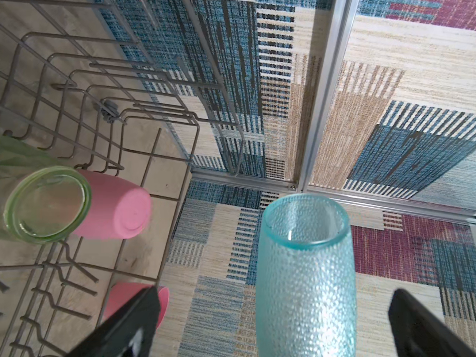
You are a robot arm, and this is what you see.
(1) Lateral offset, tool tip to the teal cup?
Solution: right 2cm
